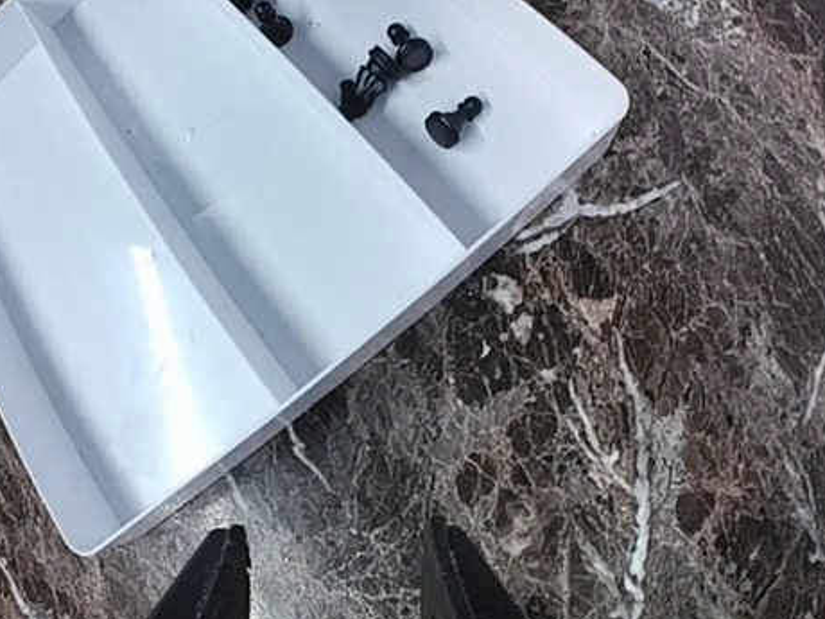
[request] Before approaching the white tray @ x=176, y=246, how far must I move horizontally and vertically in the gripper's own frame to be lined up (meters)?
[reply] Left by 0.065 meters, then down by 0.021 meters
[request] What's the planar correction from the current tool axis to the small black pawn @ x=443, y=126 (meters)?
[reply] Right by 0.041 meters, then up by 0.029 meters
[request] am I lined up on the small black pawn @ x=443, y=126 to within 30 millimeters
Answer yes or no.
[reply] No
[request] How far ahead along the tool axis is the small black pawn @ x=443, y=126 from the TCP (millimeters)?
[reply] ~163 millimeters
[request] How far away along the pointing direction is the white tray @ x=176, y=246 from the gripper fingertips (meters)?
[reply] ~0.161 meters
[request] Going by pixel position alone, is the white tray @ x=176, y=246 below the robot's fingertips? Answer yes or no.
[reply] No
